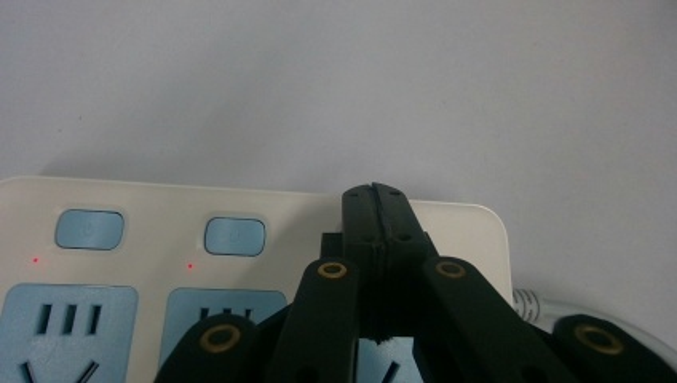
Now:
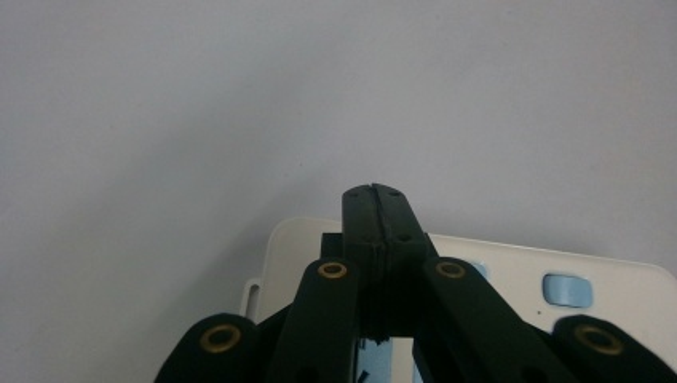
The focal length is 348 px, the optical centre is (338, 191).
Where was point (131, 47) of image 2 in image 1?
out of view
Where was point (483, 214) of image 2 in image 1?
[311, 164]
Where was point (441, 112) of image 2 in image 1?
[265, 48]
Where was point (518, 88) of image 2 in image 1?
[361, 16]
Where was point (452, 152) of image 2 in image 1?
[277, 94]
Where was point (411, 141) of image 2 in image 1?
[225, 83]
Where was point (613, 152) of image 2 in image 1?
[469, 85]
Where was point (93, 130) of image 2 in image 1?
out of view
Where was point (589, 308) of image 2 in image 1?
hidden
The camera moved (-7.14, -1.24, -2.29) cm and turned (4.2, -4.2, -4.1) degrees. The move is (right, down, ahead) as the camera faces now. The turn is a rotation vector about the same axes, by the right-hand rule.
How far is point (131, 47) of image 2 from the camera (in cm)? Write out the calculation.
In image 1: out of view, so can't triangulate
Estimated depth ≈ 17.9 cm
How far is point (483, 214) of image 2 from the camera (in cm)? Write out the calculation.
In image 1: (311, 164)
Lens distortion: small
With the camera's turn undone = (311, 164) rotated by (-4.2, 4.2, 4.1) degrees = (338, 189)
Shift in x = 338 - 483 = -145 px
Pixels from centre = 338 - 338 = 0 px
Depth = (focal length × move right - pixels from centre × move ahead) / shift = (348 × (-7.14) - 0 × (-2.29)) / (-145) = (-2484.72 - 0) / (-145) = -2484.72 / (-145) = 17.1 cm
